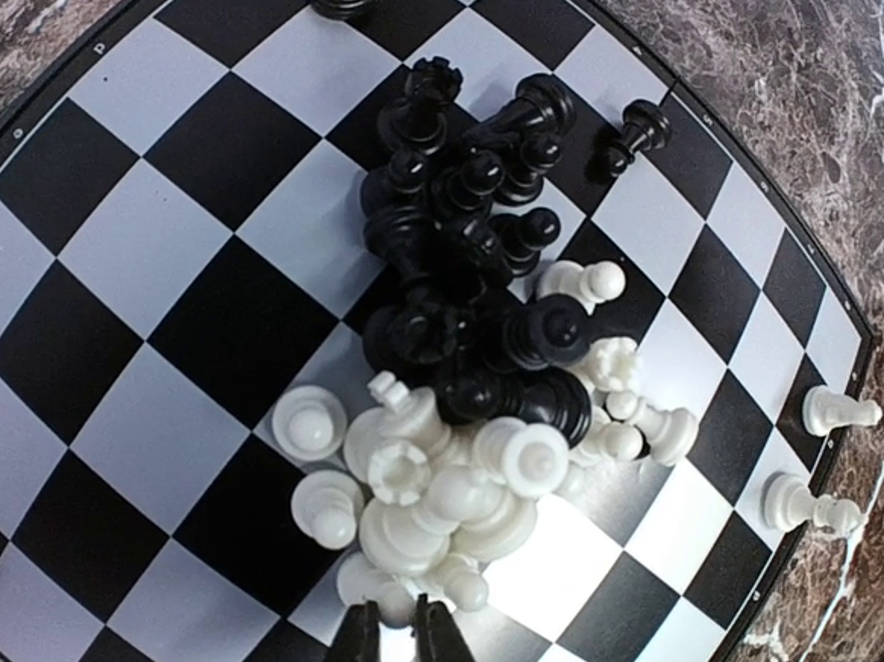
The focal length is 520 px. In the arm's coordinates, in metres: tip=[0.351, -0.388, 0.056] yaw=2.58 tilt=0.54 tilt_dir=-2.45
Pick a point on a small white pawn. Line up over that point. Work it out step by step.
Small white pawn: pixel (790, 503)
Spot straight below the gripper: (398, 623)
Error right in the image ≈ 0.131 m
Error up in the image ≈ 0.006 m
Image right, in the arm's axes = (cos(yaw), sin(yaw)) = (cos(2.58), sin(2.58)) = (-0.846, 0.533)
Image up, in the arm's axes = (-sin(yaw), cos(yaw)) = (-0.533, -0.846)
Move = error right · image right + error up · image up = 0.131 · (-0.846, 0.533) + 0.006 · (-0.533, -0.846) = (-0.114, 0.065) m
New position = tip + move = (0.351, -0.388) + (-0.114, 0.065) = (0.237, -0.323) m
Length of the move = √((-0.114)² + 0.065²) = 0.131 m
Lined up to begin with (within 0.02 m)? 0.131 ≥ 0.02, so no
